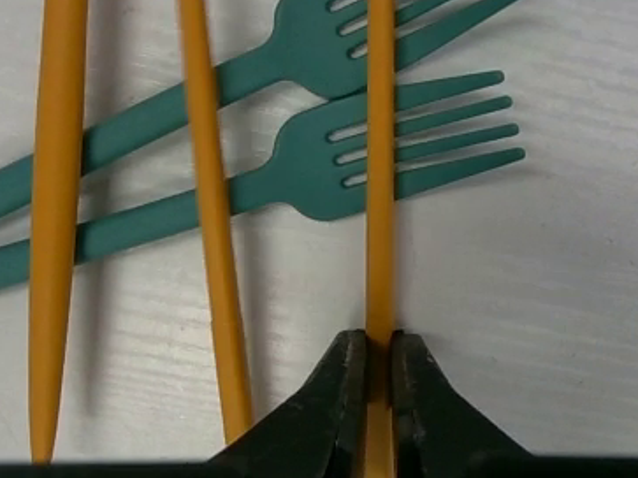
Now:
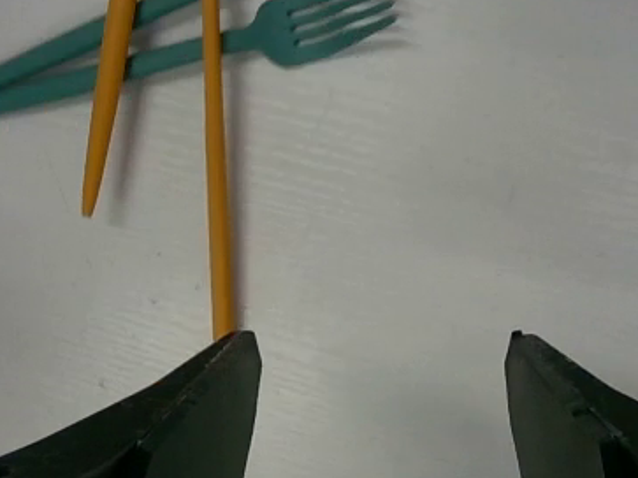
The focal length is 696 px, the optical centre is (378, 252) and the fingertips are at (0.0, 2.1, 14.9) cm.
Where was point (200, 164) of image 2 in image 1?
[209, 377]
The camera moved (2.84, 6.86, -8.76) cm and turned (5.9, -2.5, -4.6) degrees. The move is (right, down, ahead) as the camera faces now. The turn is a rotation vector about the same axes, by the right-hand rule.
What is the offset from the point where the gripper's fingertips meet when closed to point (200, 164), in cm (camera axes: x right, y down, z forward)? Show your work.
In image 1: (209, 377)
Lens distortion: small
With the camera's turn undone = (209, 377) rotated by (-5.9, 2.5, 4.6) degrees = (225, 438)
Disparity in y = 438 - 164 = 274 px
Pixels from centre = 438 - 252 = 186 px
Depth = (focal length * move down - pixels from centre * move ahead) / disparity = (696 * 6.86 - 186 * (-8.76)) / 274 = (4774.56 - (-1629.36)) / 274 = 6403.92 / 274 = 23.4 cm
Right of the camera = (x - centre x) * depth / focal length = (200 - 378) * 23.4 / 696 = -6.0 cm
Down from the camera = (y - centre y) * depth / focal length = (164 - 252) * 23.4 / 696 = -3.0 cm
Offset = (right, down, depth) - fingertips = (-6.0, -3.0, 23.4) - (0.0, 2.1, 14.9) = (-6.0, -5.1, 8.5) cm
Is that point where the fingertips would close? no
